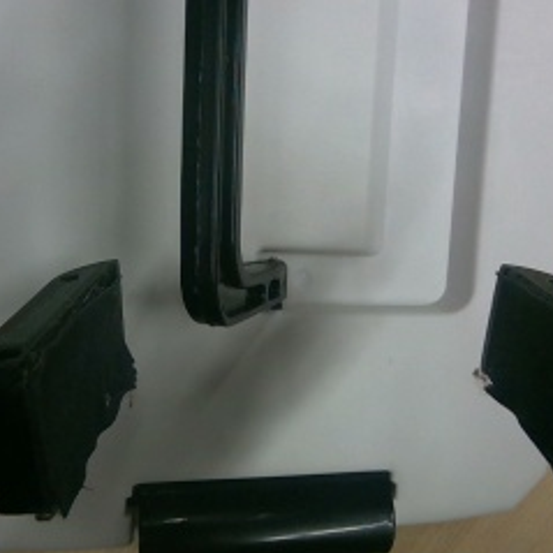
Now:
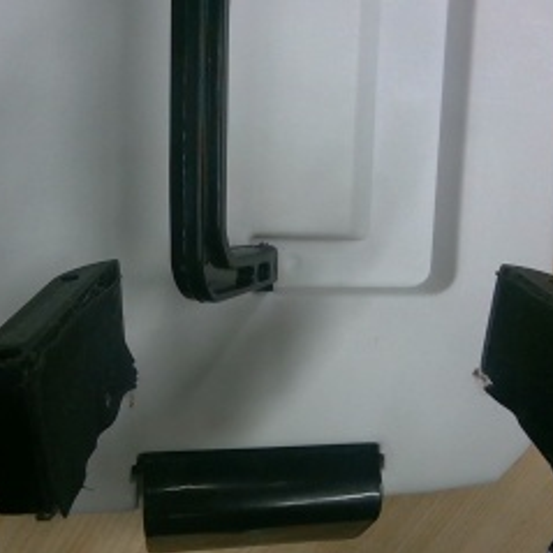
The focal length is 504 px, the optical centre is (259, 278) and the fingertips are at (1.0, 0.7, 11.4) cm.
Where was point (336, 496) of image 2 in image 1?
[347, 527]
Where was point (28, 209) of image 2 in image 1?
[18, 216]
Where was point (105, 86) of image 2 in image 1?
[105, 87]
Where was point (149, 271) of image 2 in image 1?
[152, 287]
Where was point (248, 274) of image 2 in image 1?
[259, 293]
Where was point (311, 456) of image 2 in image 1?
[319, 485]
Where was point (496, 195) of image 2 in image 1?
[515, 208]
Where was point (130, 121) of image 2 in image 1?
[132, 124]
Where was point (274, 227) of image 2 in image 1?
[283, 241]
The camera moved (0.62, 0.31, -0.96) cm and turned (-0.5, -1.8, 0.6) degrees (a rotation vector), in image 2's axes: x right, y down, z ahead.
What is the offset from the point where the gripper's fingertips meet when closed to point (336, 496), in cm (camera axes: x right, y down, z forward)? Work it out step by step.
Same point in image 1: (347, 527)
Lens distortion: small
Corrected for the turn = (347, 527) rotated by (0.5, 1.8, -0.6) degrees = (366, 522)
Parallax in x = 366 - 336 = 30 px
Pixels from centre = 366 - 259 = 107 px
Depth = (focal length · move right - pixels from centre · move ahead) / parallax = (504 · 0.62 - 107 · (-0.96)) / 30 = (312.48 - (-102.72)) / 30 = 415.2 / 30 = 13.8 cm
Right of the camera = (x - centre x) · depth / focal length = (336 - 259) · 13.8 / 504 = 2.1 cm
Down from the camera = (y - centre y) · depth / focal length = (496 - 278) · 13.8 / 504 = 6.0 cm
Offset = (right, down, depth) - fingertips = (2.1, 6.0, 13.8) - (1.0, 0.7, 11.4) = (1.1, 5.3, 2.4) cm
Between the fingers? no
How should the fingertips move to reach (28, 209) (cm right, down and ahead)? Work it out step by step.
Same point in image 1: (18, 216)
Lens distortion: small
Corrected for the turn = (18, 216) rotated by (0.5, 1.8, -0.6) degrees = (36, 215)
Parallax in x = 36 - 28 = 8 px, too small to triangulate
Depth ≈ 12.9 cm
Right of the camera = (x - centre x) · depth / focal length = (28 - 259) · 12.9 / 504 = -5.9 cm
Down from the camera = (y - centre y) · depth / focal length = (209 - 278) · 12.9 / 504 = -1.8 cm
Offset = (right, down, depth) - fingertips = (-5.9, -1.8, 12.9) - (1.0, 0.7, 11.4) = (-6.9, -2.5, 1.5) cm
Between the fingers? no
